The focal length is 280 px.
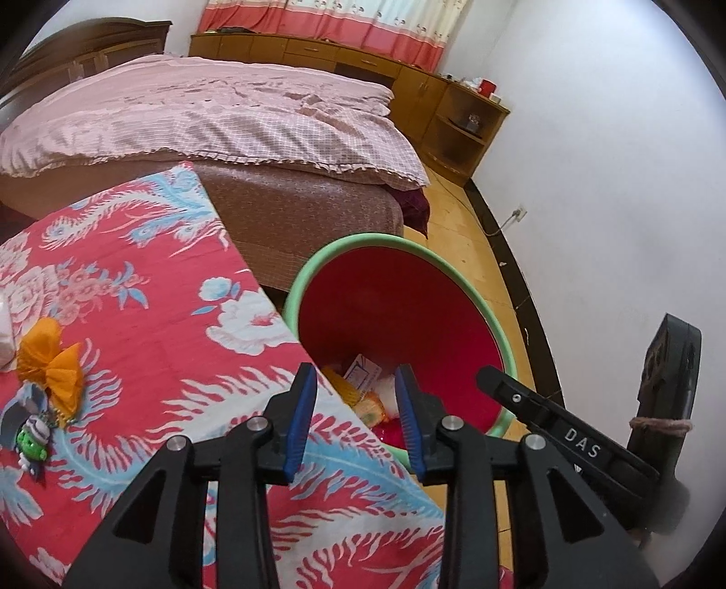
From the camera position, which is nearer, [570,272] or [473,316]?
[473,316]

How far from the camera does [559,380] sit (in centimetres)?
87.7

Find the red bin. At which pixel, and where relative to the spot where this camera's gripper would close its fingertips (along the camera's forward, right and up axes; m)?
(399, 317), offset (0.253, 0.056, 0.011)

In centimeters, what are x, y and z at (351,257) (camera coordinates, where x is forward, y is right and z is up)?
(28.9, -0.8, 4.5)

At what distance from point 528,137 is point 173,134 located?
1836mm

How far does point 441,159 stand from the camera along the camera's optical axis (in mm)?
2085

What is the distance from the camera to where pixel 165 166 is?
45.6cm

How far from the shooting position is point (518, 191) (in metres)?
1.38

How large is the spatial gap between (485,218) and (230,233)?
5.402 feet

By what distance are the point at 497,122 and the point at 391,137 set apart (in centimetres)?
171.0

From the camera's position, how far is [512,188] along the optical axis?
1451mm

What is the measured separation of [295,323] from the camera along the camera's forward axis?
210 millimetres

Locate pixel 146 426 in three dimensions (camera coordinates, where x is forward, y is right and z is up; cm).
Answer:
(11.2, -12.2, -7.2)

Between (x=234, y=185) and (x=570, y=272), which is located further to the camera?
(x=570, y=272)

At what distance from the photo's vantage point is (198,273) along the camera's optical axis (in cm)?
18.9

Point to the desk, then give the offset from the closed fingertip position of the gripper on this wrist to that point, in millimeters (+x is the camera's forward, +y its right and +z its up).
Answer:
(136,325), offset (15, -153, 17)

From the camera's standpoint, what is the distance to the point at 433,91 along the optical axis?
1896 millimetres

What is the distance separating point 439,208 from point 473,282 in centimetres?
63.6

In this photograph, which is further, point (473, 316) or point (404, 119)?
point (404, 119)
